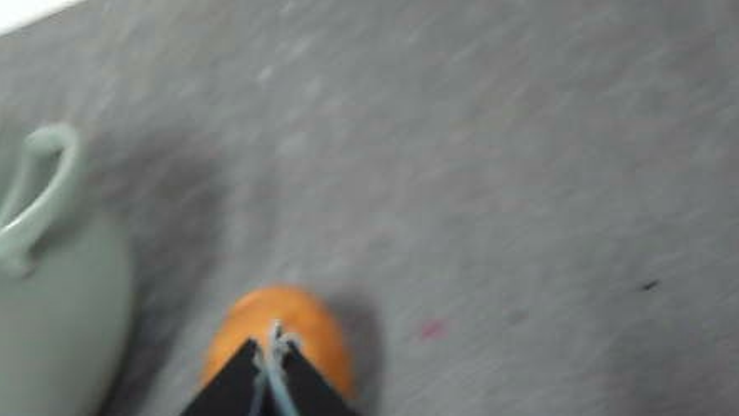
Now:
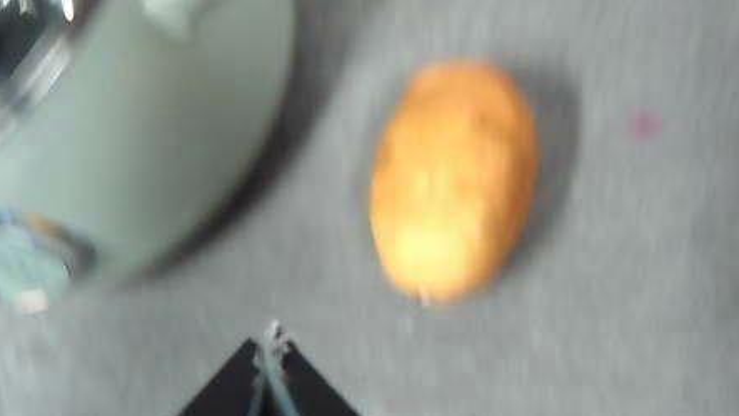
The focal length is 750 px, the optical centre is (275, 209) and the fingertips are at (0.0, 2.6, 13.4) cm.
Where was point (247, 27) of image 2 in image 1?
[86, 276]
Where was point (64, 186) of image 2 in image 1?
out of view
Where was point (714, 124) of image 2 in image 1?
[482, 320]
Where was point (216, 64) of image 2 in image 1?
[54, 304]
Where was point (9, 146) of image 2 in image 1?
out of view
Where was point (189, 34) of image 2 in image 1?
[24, 266]
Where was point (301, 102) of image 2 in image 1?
[140, 361]
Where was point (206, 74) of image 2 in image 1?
[44, 313]
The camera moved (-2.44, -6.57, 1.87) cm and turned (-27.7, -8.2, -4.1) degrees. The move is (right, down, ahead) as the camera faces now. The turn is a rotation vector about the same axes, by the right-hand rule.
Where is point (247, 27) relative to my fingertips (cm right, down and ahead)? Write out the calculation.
Match in image 1: (86, 276)
Lens distortion: small
With the camera's turn undone = (86, 276) rotated by (27.7, 8.2, 4.1) degrees = (197, -111)
Disparity in y = -111 - 27 = -138 px
Pixels from centre = -111 - 209 = -320 px
Depth = (focal length * move down - pixels from centre * move ahead) / disparity = (750 * (-6.57) - (-320) * 1.87) / (-138) = (-4927.5 - (-598.4)) / (-138) = -4329.1 / (-138) = 31.4 cm
Right of the camera = (x - centre x) * depth / focal length = (247 - 275) * 31.4 / 750 = -1.2 cm
Down from the camera = (y - centre y) * depth / focal length = (27 - 209) * 31.4 / 750 = -7.6 cm
From the fingertips = (right, down, depth) - fingertips = (-1.2, -7.6, 31.4) - (0.0, 2.6, 13.4) = (-1.2, -10.2, 18.0) cm
Between the fingers? no
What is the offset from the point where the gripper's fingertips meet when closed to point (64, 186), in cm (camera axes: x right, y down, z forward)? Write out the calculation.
Match in image 1: out of view, so can't triangulate
Estimated depth ~ 28.9 cm
Right of the camera = (x - centre x) * depth / focal length = (64 - 275) * 28.9 / 750 = -8.1 cm
Down from the camera = (y - centre y) * depth / focal length = (186 - 209) * 28.9 / 750 = -0.9 cm
From the fingertips = (right, down, depth) - fingertips = (-8.1, -0.9, 28.9) - (0.0, 2.6, 13.4) = (-8.1, -3.5, 15.5) cm
Between the fingers? no
